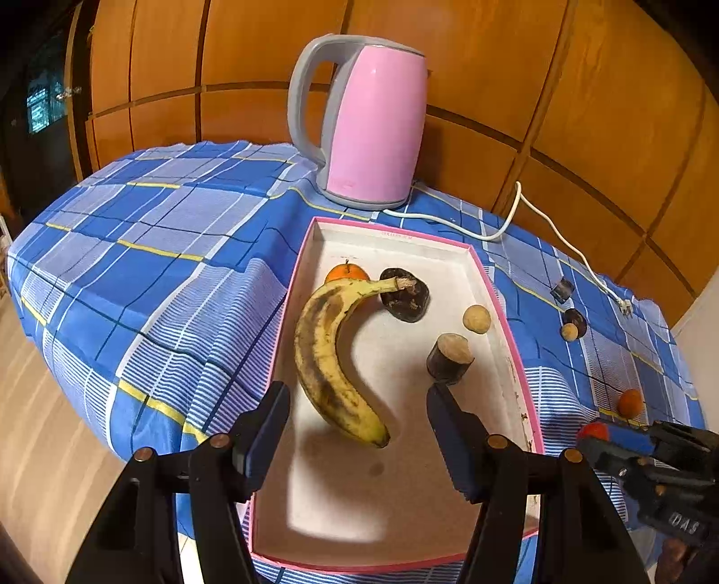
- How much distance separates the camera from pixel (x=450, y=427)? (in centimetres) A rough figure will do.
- About 9 cm
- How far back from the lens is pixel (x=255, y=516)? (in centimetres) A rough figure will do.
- About 11 cm
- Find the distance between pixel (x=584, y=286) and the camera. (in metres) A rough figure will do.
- About 0.39 m
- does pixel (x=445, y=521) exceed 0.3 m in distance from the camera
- Nope
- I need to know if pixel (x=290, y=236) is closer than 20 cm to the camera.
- Nope
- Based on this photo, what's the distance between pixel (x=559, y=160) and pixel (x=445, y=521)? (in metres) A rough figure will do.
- About 0.59 m
